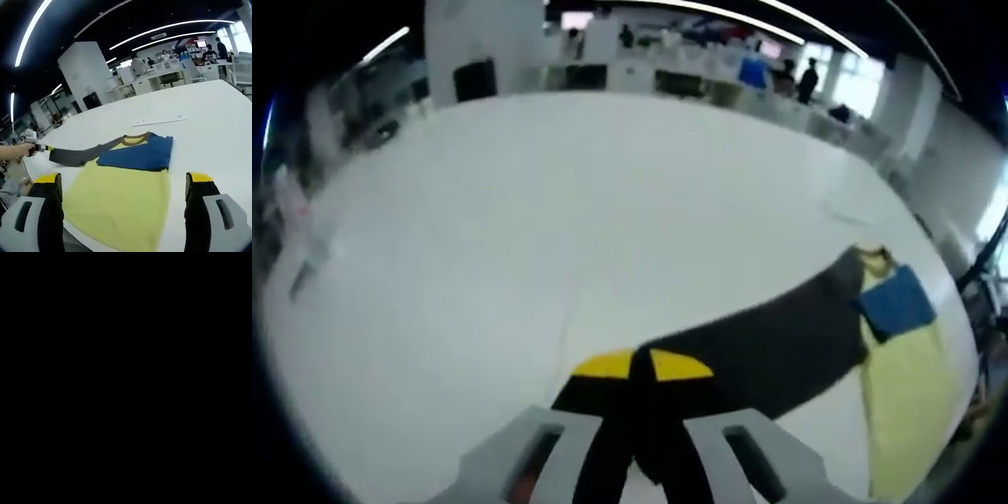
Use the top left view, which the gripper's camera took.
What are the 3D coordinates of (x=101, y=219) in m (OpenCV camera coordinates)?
(-0.064, 0.254, 0.216)

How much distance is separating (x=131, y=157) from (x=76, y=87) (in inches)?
130.27

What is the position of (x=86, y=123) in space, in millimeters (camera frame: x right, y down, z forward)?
(-385, -28, 1036)

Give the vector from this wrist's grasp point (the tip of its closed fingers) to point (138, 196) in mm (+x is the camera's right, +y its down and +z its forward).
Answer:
(27, 133, 125)

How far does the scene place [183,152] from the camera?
31.7 cm

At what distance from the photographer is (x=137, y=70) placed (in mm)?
4051

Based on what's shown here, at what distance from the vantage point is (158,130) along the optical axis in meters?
0.48

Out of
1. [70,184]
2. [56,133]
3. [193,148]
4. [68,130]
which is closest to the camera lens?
[193,148]

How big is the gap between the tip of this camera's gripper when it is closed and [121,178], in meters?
0.23

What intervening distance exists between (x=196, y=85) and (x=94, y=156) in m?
0.95

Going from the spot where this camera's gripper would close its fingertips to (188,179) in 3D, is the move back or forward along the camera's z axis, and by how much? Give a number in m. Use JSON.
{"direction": "back", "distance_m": 0.034}

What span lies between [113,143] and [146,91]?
6.884ft

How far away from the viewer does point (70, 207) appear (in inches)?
10.62

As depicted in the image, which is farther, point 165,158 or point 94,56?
point 94,56

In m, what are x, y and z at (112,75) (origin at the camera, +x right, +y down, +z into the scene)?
(-0.464, -1.717, 3.476)

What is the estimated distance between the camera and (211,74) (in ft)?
4.99

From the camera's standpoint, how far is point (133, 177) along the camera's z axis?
1.042 ft

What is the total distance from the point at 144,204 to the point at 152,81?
2612 millimetres

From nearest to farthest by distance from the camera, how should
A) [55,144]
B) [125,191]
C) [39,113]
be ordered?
[125,191] < [55,144] < [39,113]

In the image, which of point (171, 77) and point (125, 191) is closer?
point (125, 191)

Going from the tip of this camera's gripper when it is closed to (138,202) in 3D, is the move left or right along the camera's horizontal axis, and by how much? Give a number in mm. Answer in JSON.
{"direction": "right", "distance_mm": 26}

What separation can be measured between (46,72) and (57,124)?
10.177 ft

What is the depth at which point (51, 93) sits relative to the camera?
445.3 centimetres

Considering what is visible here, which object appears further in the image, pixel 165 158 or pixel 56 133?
pixel 56 133

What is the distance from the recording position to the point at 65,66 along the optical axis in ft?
9.08

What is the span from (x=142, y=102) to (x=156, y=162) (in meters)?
0.66

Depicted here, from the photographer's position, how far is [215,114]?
38.8 centimetres
